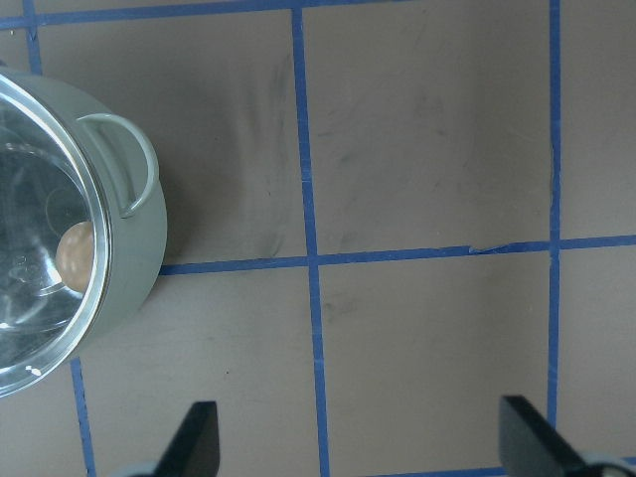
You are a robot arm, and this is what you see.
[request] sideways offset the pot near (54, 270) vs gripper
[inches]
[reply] Left: 9.6 inches.
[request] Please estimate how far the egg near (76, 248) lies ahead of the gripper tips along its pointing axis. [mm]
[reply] 213 millimetres.
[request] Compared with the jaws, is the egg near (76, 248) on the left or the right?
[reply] Left.
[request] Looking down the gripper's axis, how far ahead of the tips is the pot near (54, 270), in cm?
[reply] 24.2 centimetres.
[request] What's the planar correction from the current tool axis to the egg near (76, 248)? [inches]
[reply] Left: 8.2 inches, up: 1.2 inches.
